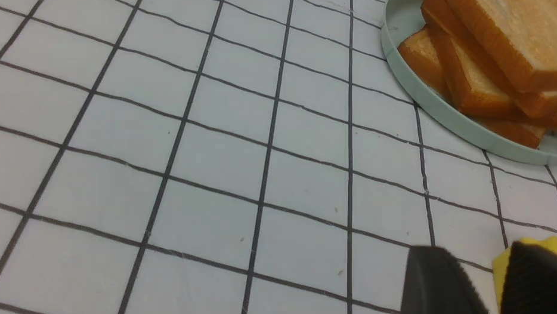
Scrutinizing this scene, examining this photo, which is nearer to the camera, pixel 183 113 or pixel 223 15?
pixel 183 113

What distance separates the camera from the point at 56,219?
0.214 m

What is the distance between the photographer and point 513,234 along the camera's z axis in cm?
30.7

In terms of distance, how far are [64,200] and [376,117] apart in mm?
189

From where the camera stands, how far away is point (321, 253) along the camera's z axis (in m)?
0.250

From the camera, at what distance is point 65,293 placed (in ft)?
0.647

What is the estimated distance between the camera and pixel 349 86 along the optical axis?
0.343 m

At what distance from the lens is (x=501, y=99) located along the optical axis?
1.102 feet

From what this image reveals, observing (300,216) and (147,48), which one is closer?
(300,216)

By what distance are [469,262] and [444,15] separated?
178 millimetres

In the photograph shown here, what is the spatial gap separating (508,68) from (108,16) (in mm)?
235

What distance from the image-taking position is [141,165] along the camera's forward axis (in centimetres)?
24.6

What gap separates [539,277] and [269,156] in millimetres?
185

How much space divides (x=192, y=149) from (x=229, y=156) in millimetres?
19

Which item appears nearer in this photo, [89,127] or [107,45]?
[89,127]

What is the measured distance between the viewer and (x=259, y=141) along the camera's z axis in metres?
0.282

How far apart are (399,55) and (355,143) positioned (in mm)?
84

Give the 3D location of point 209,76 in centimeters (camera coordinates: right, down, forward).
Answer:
(-3.9, -4.5, 30.2)

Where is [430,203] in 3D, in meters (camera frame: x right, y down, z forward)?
(0.084, 0.026, 0.299)

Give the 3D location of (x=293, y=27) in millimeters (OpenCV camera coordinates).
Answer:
(10, -88, 365)

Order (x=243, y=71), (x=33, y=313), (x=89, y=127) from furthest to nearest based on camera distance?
(x=243, y=71) > (x=89, y=127) > (x=33, y=313)

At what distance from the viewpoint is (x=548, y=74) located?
0.314m

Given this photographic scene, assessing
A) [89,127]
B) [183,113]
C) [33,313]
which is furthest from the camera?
[183,113]
